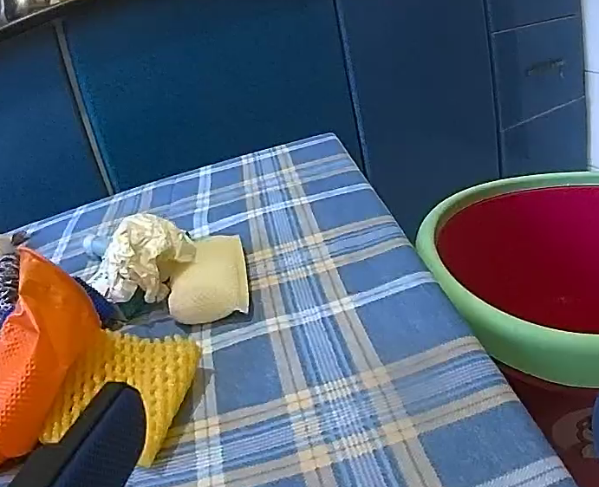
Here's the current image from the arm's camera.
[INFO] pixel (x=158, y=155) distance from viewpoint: 83.2cm
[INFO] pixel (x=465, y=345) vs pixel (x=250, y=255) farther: pixel (x=250, y=255)
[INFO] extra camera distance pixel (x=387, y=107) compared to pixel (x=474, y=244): 57.8cm
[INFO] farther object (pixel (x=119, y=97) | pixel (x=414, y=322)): pixel (x=119, y=97)
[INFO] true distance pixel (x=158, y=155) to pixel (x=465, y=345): 68.4cm
